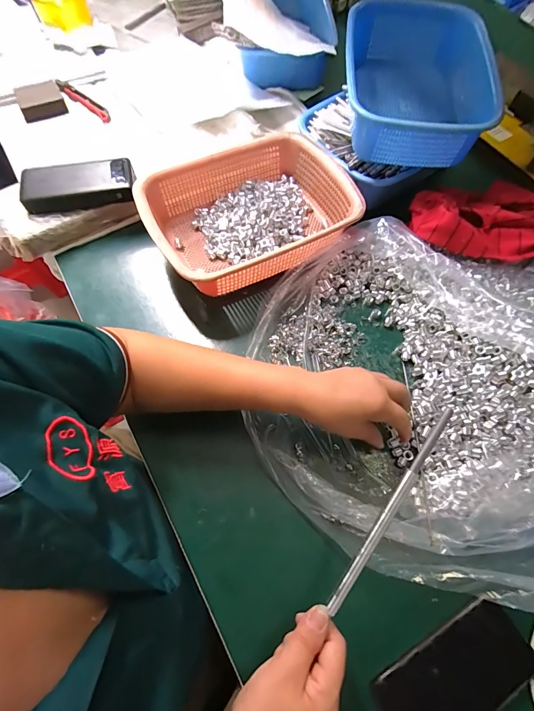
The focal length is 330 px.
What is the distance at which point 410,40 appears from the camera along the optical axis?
1.858 ft

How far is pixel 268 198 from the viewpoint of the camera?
54.9 cm

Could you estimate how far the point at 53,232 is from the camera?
19.89 inches

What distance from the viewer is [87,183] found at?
0.501 m

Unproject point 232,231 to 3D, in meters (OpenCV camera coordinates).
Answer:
(-0.052, -0.189, 0.530)

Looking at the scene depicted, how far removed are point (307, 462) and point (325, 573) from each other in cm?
11.7

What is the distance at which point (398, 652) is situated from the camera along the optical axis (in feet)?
1.017

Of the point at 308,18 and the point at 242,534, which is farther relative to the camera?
the point at 308,18

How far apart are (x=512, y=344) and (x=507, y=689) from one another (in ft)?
1.215

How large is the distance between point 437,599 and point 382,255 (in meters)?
0.450

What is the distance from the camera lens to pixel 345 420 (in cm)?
33.5

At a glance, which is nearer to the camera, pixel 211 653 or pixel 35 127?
pixel 211 653

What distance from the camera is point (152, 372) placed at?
338mm

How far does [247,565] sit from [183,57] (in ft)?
3.220

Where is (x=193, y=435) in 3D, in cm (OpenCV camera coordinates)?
(-9.2, 10.3, 41.6)

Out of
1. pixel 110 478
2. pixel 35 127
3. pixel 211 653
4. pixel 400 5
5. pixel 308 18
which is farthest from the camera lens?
pixel 308 18

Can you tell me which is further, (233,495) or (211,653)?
(233,495)

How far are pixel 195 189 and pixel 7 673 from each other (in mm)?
569

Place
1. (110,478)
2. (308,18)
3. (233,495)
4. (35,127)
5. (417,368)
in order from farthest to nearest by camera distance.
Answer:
(308,18) → (35,127) → (417,368) → (233,495) → (110,478)

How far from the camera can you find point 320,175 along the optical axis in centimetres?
55.0

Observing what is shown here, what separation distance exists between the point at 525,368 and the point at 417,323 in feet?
0.473

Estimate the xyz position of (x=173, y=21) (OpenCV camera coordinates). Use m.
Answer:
(-0.216, -0.774, 0.842)

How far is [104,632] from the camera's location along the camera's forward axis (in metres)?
0.175
